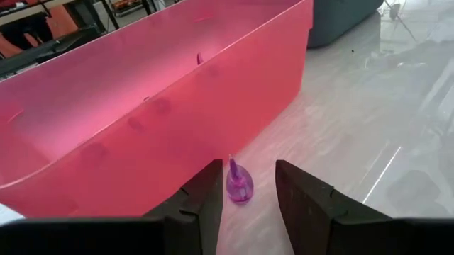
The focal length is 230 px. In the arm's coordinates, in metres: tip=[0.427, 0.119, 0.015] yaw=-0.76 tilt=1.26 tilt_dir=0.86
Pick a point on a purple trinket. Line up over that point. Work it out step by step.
Purple trinket: pixel (238, 185)
Going straight down, the gripper lands at: (254, 190)
Gap right in the picture ≈ -0.008 m
Gap up in the picture ≈ 0.004 m
Picture right, in the arm's axes = (cos(yaw), sin(yaw)) = (cos(-0.76), sin(-0.76)) = (0.725, -0.689)
Picture up, in the arm's axes = (-sin(yaw), cos(yaw)) = (0.689, 0.725)
Move = gap right × picture right + gap up × picture up = -0.008 × (0.725, -0.689) + 0.004 × (0.689, 0.725) = (-0.003, 0.008) m
New position = tip + move = (0.427, 0.119) + (-0.003, 0.008) = (0.424, 0.127) m
Distance to move = √((-0.003)² + 0.008²) = 0.009 m
Lined up before the move (within 0.02 m)? 0.009 < 0.02, so yes
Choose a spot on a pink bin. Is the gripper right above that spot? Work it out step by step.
Pink bin: pixel (163, 106)
Going straight down, the gripper lands at: (254, 190)
Gap right in the picture ≈ -0.027 m
Gap up in the picture ≈ -0.002 m
Picture right, in the arm's axes = (cos(yaw), sin(yaw)) = (cos(-0.76), sin(-0.76)) = (0.725, -0.689)
Picture up, in the arm's axes = (-sin(yaw), cos(yaw)) = (0.689, 0.725)
Move = gap right × picture right + gap up × picture up = -0.027 × (0.725, -0.689) + (-0.002) × (0.689, 0.725) = (-0.021, 0.017) m
New position = tip + move = (0.427, 0.119) + (-0.021, 0.017) = (0.406, 0.136) m
Distance to move = √((-0.021)² + 0.017²) = 0.027 m
Lined up (within 0.02 m)? 0.027 ≥ 0.02, so no
